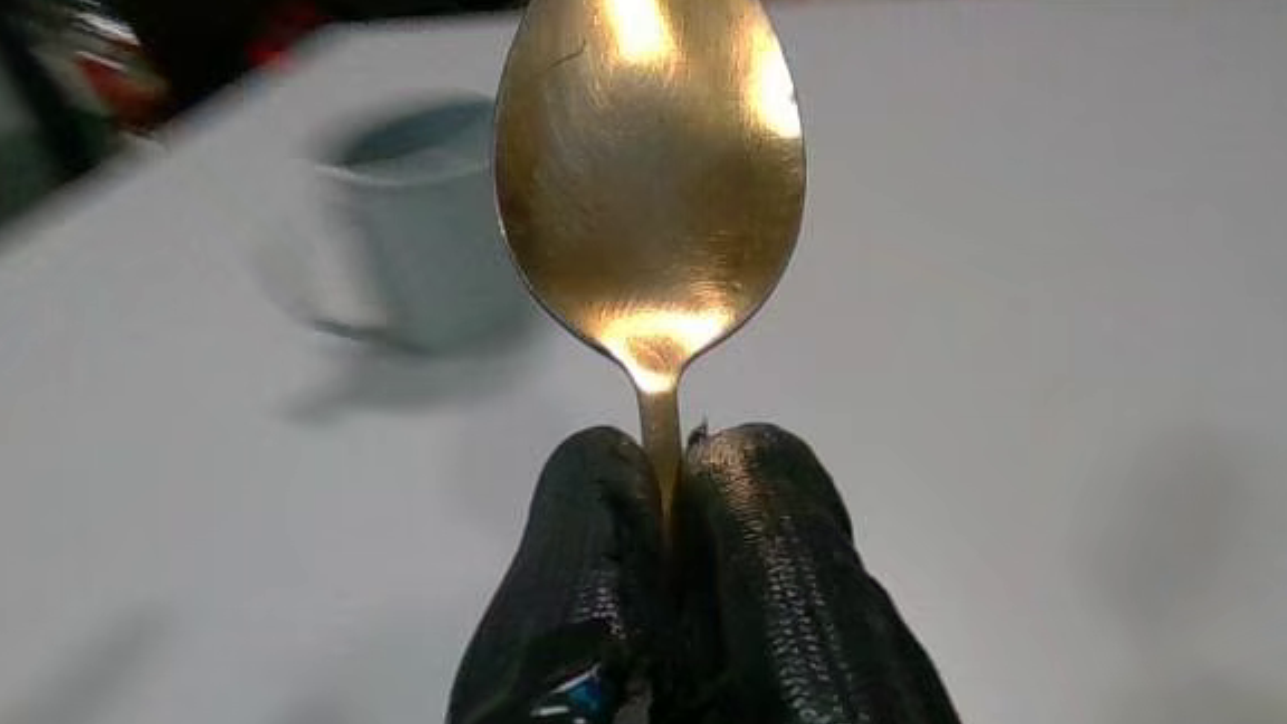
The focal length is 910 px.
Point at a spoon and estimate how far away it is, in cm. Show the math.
Pixel: (649, 164)
Edge pixels: (499, 204), (801, 204)
Apparent size = 801 − 499 = 302 px
Real size ≈ 4.0 cm
Distance = focal length × real size / apparent size = 910 × 4.0 / 302 = 12.1 cm
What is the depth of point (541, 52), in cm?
12.0
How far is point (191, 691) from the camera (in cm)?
24.3
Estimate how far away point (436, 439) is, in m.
0.31
